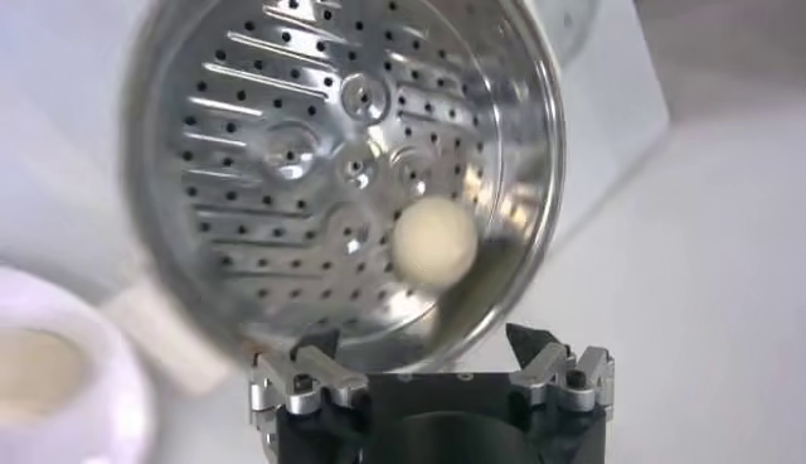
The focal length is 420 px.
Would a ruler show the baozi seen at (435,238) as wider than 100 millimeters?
No
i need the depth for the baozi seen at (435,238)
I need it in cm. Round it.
Approximately 32 centimeters.
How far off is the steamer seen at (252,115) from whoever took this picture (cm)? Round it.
About 29 centimeters.
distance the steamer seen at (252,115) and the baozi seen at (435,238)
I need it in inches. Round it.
approx 6 inches
